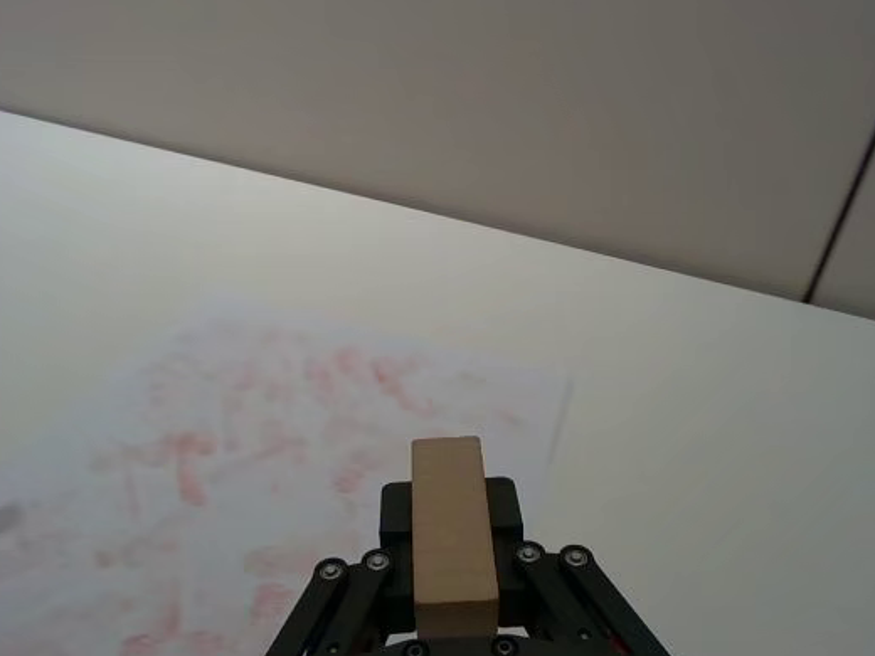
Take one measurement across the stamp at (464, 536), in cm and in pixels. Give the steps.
True span ~ 1.7 cm
Edges: (413, 538), (492, 536)
Span in the image = sqrt((492 - 413)**2 + (538 - 536)**2) = 79 px
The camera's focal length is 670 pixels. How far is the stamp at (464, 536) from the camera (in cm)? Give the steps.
Depth = focal length * true span / span in the image = 670 * 1.7 / 79 = 14.4 cm
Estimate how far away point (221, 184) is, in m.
0.514
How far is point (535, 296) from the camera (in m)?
0.396
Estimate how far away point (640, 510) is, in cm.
26.8
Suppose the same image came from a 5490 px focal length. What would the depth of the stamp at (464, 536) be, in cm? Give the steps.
Depth = focal length * true span / span in the image = 5490 * 1.7 / 79 = 118.1 cm
